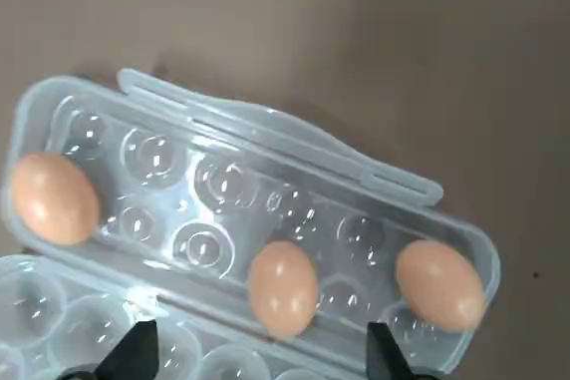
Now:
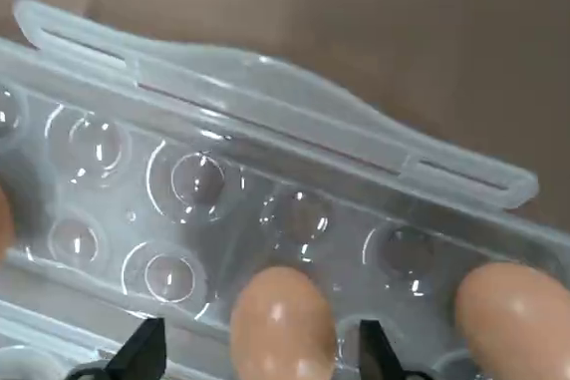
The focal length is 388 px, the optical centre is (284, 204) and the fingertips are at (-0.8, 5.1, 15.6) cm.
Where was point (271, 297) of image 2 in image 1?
[276, 263]
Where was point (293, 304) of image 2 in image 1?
[290, 268]
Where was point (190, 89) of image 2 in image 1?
[226, 124]
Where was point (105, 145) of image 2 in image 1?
[162, 156]
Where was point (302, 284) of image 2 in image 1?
[296, 254]
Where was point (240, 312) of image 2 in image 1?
[254, 270]
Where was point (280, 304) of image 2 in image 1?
[282, 268]
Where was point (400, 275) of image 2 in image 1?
[361, 248]
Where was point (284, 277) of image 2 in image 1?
[284, 249]
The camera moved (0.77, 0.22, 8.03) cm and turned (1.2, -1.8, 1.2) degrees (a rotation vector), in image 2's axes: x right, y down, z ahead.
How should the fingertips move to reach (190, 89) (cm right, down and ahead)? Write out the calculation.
Same point in image 1: (226, 124)
Lens distortion: small
Corrected for the turn = (226, 124) rotated by (-1.2, 1.8, -1.2) degrees = (237, 134)
Parallax in x = 237 − 190 = 47 px
Pixels from centre = 237 − 284 = -47 px
Depth = (focal length × move right − pixels from centre × move ahead) / parallax = (388 × 0.77 − (-47) × 8.03) / 47 = (298.76 − (-377.41)) / 47 = 676.17 / 47 = 14.4 cm
Right of the camera = (x − centre x) × depth / focal length = (190 − 284) × 14.4 / 388 = -3.5 cm
Down from the camera = (y − centre y) × depth / focal length = (89 − 204) × 14.4 / 388 = -4.3 cm
Offset = (right, down, depth) − fingertips = (-3.5, -4.3, 14.4) − (-0.8, 5.1, 15.6) = (-2.7, -9.4, -1.2) cm
Would closing now pinch that exact spot? no
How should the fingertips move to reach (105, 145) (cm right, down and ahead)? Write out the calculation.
Same point in image 1: (162, 156)
Lens distortion: small
Corrected for the turn = (162, 156) rotated by (-1.2, 1.8, -1.2) degrees = (175, 167)
Parallax in x = 175 − 105 = 70 px
Pixels from centre = 175 − 284 = -109 px
Depth = (focal length × move right − pixels from centre × move ahead) / parallax = (388 × 0.77 − (-109) × 8.03) / 70 = (298.76 − (-875.27)) / 70 = 1174.03 / 70 = 16.8 cm
Right of the camera = (x − centre x) × depth / focal length = (105 − 284) × 16.8 / 388 = -7.8 cm
Down from the camera = (y − centre y) × depth / focal length = (145 − 204) × 16.8 / 388 = -2.6 cm
Offset = (right, down, depth) − fingertips = (-7.8, -2.6, 16.8) − (-0.8, 5.1, 15.6) = (-7.0, -7.7, 1.2) cm
Would closing now pinch that exact spot? no
